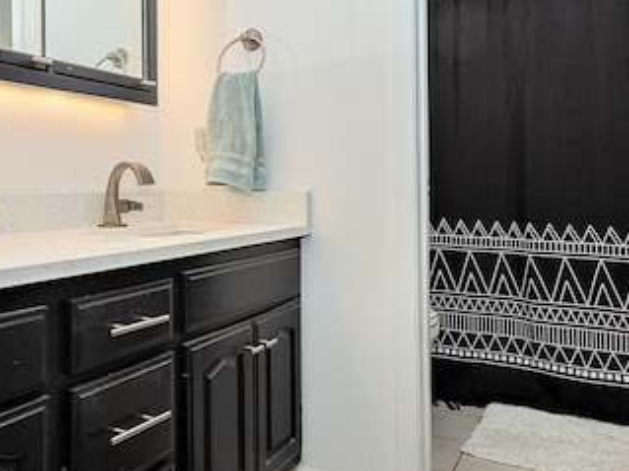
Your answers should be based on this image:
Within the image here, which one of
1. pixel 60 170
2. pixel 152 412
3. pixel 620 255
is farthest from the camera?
pixel 620 255

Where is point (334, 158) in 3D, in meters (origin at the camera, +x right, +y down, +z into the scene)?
(0.06, -0.24, 1.92)

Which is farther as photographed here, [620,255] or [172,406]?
[620,255]

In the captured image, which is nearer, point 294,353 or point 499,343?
point 294,353

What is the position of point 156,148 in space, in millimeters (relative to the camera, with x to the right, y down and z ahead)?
(-580, -319, 2214)

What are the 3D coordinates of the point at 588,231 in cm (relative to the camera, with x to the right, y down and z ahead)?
(119, -2, 268)

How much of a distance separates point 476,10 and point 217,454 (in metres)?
2.27

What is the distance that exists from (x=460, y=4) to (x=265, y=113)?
1380 millimetres

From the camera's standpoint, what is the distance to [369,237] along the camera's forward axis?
1.88 m

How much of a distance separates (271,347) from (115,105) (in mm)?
979

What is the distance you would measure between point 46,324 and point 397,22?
1292 mm

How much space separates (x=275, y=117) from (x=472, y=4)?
138cm

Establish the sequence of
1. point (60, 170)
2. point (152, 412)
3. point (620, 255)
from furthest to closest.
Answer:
point (620, 255), point (60, 170), point (152, 412)

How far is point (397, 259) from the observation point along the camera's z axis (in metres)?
1.85

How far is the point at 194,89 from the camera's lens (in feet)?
6.98

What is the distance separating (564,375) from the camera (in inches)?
108

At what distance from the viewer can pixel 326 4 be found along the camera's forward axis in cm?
191

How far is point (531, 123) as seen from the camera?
275 cm

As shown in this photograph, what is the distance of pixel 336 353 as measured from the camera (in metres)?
1.95

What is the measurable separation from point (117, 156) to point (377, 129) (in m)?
0.90

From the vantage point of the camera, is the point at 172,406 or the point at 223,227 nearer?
the point at 172,406

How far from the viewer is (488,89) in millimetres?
2819

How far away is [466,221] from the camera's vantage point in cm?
291
